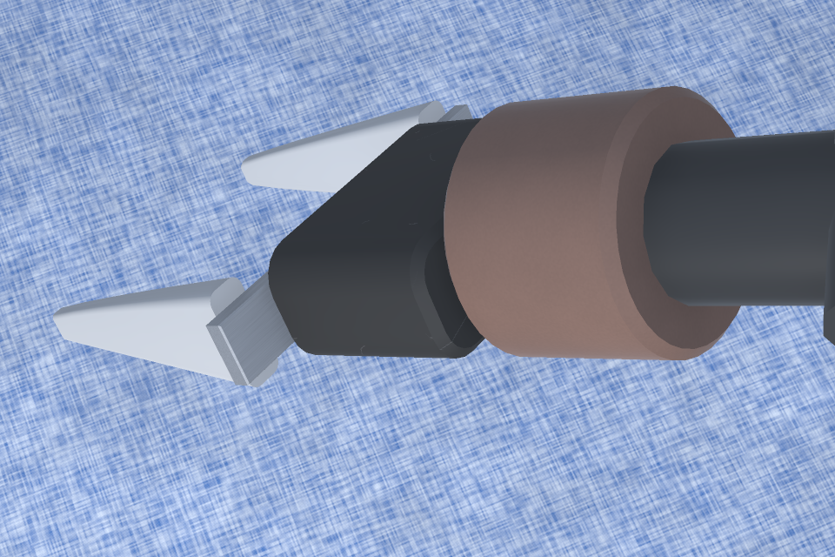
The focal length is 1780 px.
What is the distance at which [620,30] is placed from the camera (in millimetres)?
974

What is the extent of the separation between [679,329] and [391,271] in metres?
0.08

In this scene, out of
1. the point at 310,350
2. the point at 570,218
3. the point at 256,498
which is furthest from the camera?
the point at 256,498

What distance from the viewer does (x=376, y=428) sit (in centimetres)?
88.1

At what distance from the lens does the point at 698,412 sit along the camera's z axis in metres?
0.89

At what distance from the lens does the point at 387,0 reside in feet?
3.21

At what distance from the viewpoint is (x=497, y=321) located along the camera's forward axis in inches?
18.16

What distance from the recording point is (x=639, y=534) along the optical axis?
33.91 inches

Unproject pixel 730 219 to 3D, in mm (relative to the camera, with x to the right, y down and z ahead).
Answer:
(74, -14, 419)

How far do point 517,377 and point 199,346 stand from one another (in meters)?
0.40

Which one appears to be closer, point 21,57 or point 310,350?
point 310,350

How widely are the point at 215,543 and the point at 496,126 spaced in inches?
17.48

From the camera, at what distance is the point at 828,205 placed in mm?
402

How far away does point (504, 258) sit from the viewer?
0.45 m

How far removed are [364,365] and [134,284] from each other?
0.13m

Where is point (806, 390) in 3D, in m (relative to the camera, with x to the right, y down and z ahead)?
(0.195, 0.056, 0.892)

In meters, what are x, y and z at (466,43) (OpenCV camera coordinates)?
(0.027, -0.128, 0.969)

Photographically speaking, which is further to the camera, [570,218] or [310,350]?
[310,350]

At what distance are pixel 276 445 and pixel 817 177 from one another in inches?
20.05

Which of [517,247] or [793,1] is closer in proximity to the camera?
[517,247]

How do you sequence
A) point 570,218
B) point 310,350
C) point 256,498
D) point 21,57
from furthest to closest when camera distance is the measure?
1. point 21,57
2. point 256,498
3. point 310,350
4. point 570,218

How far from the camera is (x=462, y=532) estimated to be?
86.1 centimetres

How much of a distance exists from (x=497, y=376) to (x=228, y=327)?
0.42 m
